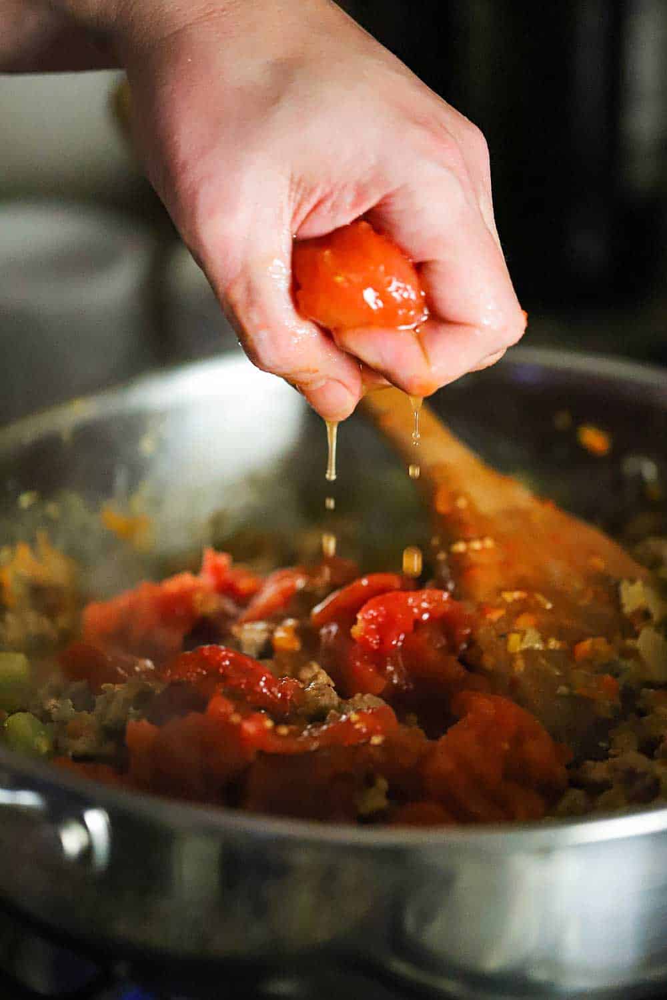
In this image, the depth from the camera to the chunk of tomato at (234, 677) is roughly 63.9cm.
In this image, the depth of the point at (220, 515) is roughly 89.5cm.
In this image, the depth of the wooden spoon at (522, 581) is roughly 75.2cm.
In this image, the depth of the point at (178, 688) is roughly 62.7cm.
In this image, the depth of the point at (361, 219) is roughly 58.5cm.
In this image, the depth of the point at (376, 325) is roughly 58.5cm.
